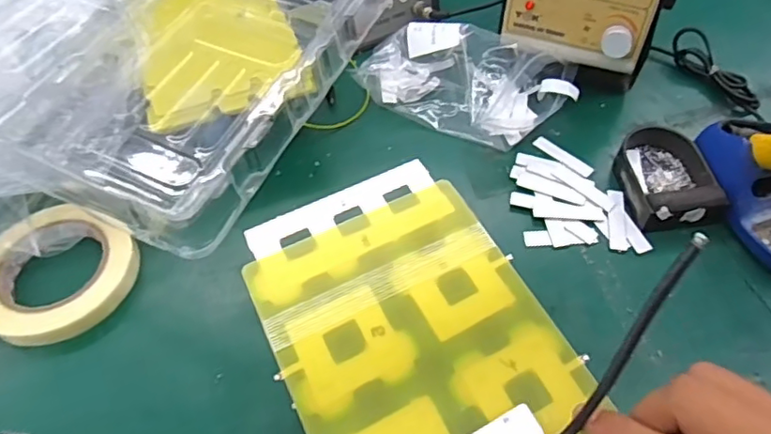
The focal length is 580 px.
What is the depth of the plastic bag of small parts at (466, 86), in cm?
60.9
